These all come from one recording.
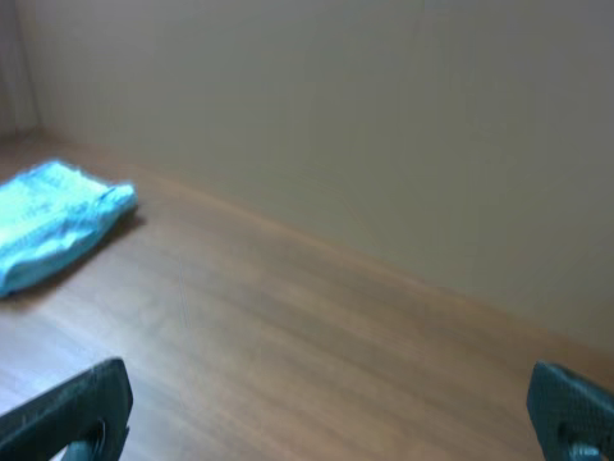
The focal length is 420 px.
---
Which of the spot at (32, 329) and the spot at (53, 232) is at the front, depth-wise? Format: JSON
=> {"value": "spot at (32, 329)"}
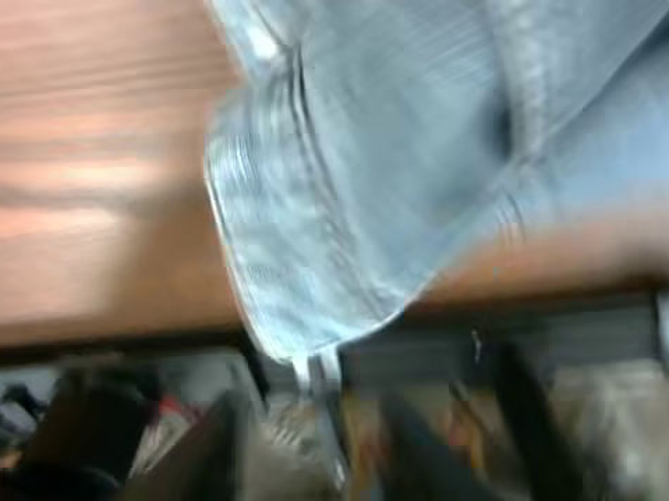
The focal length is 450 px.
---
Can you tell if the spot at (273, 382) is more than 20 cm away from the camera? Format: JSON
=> {"value": true}
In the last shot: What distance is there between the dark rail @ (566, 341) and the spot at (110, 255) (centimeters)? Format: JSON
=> {"value_cm": 26.3}
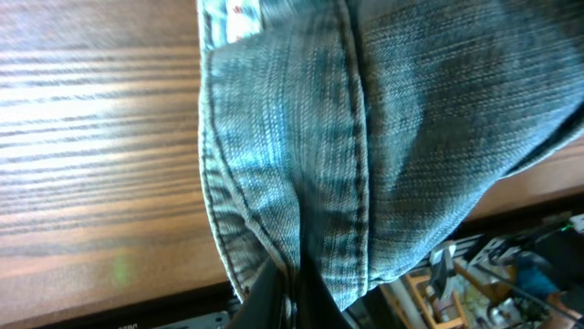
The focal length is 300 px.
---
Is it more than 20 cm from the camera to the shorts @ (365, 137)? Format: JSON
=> {"value": false}
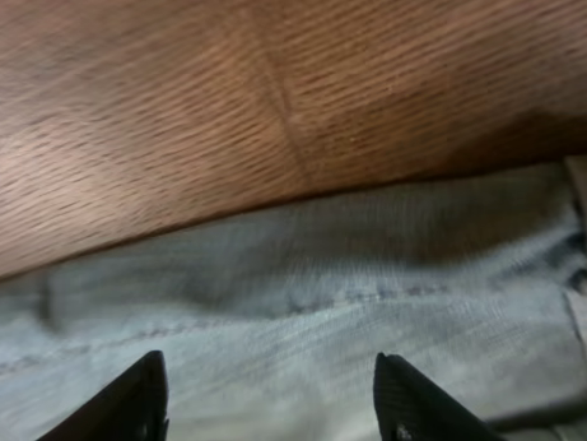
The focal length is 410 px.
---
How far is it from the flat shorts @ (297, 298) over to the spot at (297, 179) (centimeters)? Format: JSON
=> {"value_cm": 3.9}
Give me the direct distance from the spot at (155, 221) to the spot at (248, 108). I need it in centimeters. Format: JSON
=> {"value_cm": 4.7}
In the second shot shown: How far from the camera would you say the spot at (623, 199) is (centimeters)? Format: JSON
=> {"value_cm": 22.4}
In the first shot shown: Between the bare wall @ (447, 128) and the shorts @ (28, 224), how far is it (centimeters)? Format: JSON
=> {"value_cm": 61.0}
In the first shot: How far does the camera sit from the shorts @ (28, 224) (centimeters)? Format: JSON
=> {"value_cm": 61.9}
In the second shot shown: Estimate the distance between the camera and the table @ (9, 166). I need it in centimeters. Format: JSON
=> {"value_cm": 21.4}
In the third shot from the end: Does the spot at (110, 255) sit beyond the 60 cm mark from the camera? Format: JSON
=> {"value": false}
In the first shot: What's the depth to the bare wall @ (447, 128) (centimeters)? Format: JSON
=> {"value_cm": 56.9}
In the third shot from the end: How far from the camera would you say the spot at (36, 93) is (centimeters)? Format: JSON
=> {"value_cm": 19.3}
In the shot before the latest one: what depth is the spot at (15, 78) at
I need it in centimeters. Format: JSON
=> {"value_cm": 11.6}
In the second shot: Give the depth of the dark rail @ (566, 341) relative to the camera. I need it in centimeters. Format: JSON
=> {"value_cm": 26.3}
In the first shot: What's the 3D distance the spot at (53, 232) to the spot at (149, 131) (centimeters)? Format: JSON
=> {"value_cm": 31.4}
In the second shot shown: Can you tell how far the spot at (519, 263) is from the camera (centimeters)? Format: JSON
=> {"value_cm": 24.9}
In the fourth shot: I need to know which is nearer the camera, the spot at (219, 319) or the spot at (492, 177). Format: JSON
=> {"value": "spot at (492, 177)"}
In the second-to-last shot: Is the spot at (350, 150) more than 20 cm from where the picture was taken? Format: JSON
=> {"value": false}
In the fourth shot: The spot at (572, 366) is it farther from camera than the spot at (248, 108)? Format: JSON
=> {"value": true}
